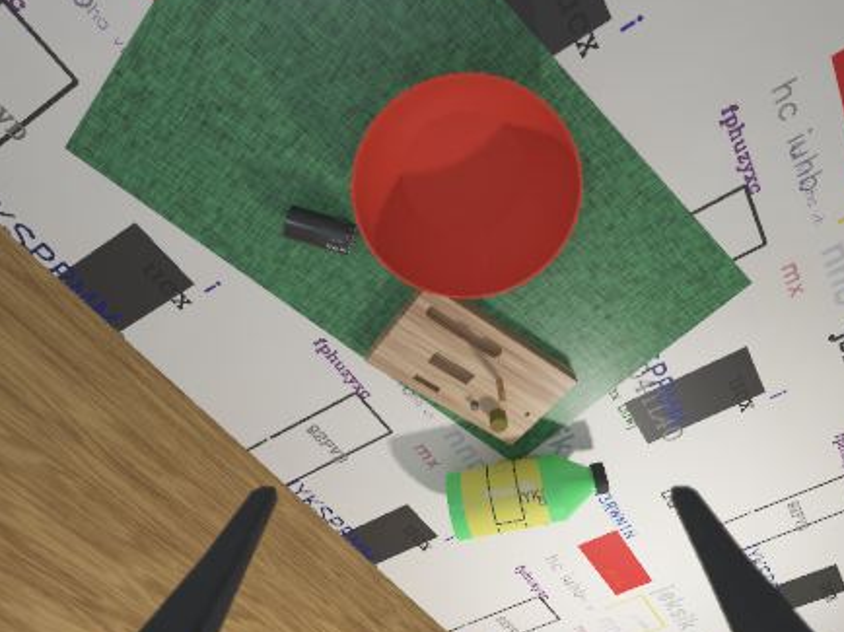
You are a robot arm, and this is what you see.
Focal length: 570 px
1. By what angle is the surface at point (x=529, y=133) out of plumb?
45°
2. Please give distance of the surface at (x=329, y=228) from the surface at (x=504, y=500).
30 cm
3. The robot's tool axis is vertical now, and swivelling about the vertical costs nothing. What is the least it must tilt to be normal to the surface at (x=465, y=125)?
0°
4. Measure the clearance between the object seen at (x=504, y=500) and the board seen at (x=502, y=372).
2 cm
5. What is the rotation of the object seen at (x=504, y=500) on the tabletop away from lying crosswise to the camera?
15°
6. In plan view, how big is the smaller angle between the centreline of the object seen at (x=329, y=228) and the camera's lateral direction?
17°
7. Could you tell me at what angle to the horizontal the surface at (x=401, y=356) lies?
0°
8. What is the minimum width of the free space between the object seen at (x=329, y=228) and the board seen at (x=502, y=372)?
7 cm
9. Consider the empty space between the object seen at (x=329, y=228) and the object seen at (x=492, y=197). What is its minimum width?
2 cm
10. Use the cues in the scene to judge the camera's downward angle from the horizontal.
60°
